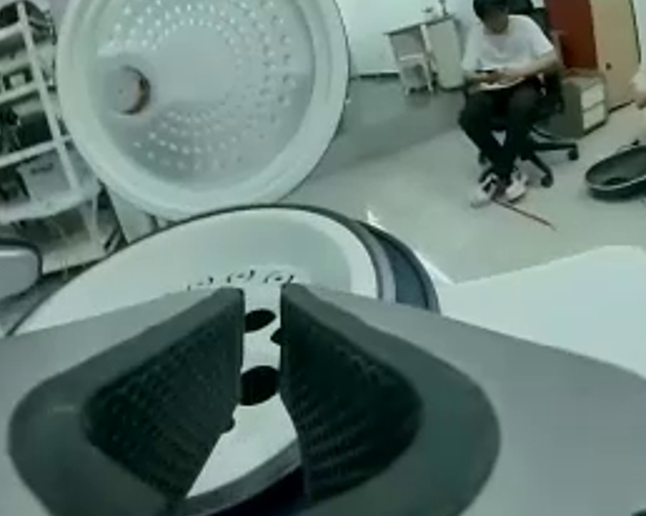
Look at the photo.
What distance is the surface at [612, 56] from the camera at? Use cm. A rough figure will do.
The camera is 221 centimeters from the surface at [612, 56].
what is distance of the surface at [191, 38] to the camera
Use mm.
About 266 millimeters.
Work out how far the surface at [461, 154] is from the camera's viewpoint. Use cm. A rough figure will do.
It's 271 centimeters away.
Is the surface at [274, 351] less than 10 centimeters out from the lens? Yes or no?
no
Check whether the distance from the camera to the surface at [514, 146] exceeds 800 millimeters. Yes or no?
yes
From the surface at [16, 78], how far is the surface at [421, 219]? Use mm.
They're about 2874 millimeters apart.
